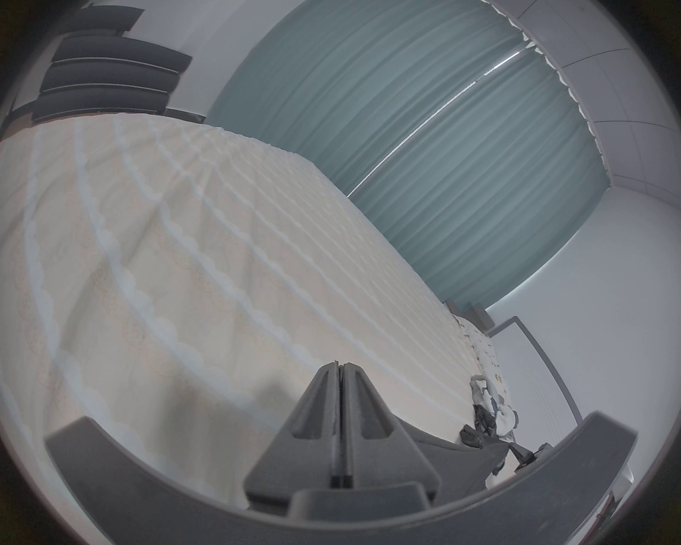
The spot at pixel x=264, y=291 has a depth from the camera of 8 in.
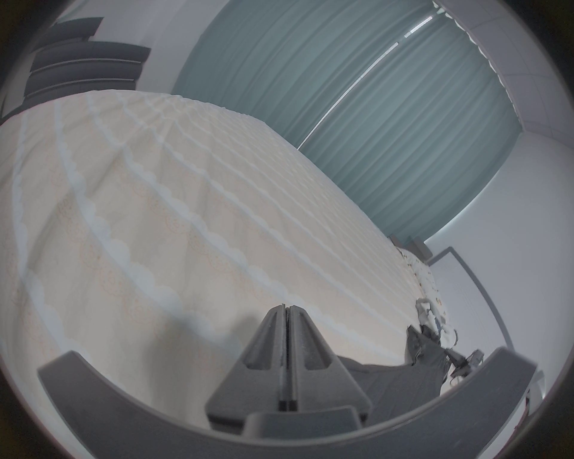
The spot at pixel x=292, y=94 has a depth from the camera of 43 in.
